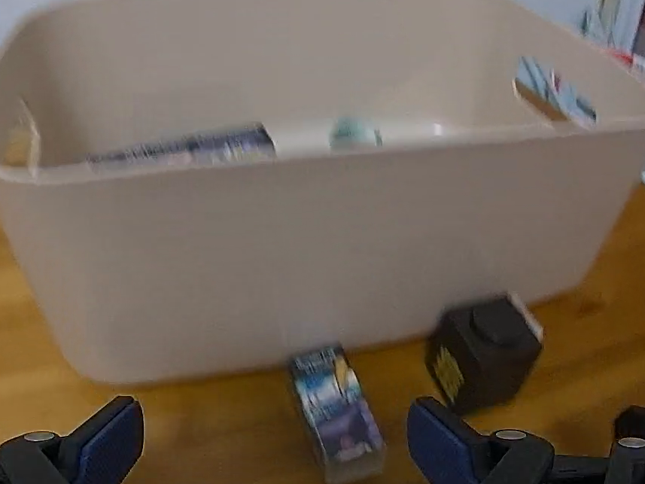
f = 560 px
### Ignoring the half of the frame that the round knob is missing from, which half remains to look at, right or left? Format: JSON
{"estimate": "right"}

### Someone facing the camera is told to glance toward the round knob. With 12 o'clock straight ahead, should they glance nearer 3 o'clock or 9 o'clock? Format: JSON
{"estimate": "9 o'clock"}

